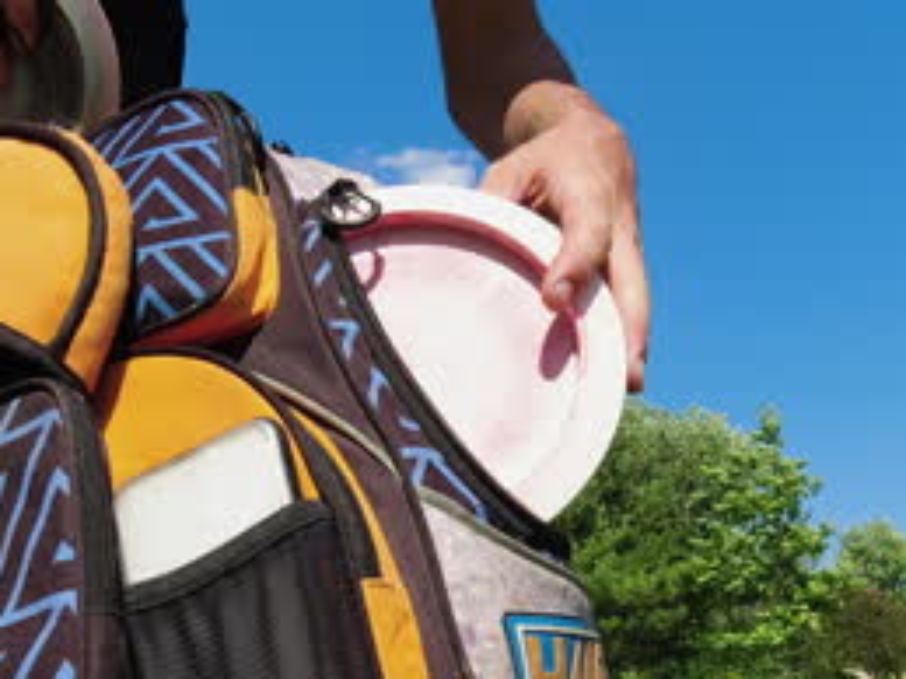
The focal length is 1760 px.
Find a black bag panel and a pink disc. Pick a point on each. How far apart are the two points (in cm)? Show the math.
Black bag panel: pixel (1, 603), depth ~ 80.8 cm
Pink disc: pixel (494, 337), depth ~ 115.7 cm
Offset across the image ~ 28.6 cm
Depth offset = 115.7 - 80.8 = 34.9 cm
Total distance = sqrt(offset across the image**2 + depth offset**2) = sqrt(28.6**2 + 34.9**2) = 45.1 cm
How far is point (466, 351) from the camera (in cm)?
114.8
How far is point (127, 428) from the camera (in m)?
0.89
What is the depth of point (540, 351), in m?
1.15
